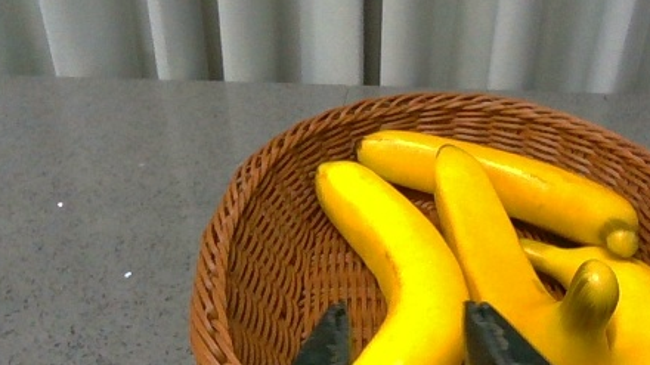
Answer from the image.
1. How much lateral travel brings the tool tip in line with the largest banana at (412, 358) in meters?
0.024 to the right
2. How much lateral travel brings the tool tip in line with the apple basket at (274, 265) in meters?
0.044 to the left
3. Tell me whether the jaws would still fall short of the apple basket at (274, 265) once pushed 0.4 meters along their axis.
no
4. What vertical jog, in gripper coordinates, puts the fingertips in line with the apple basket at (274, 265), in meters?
0.128 down
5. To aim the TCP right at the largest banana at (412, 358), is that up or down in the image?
down
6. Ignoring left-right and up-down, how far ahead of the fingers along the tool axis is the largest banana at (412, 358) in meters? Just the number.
0.106
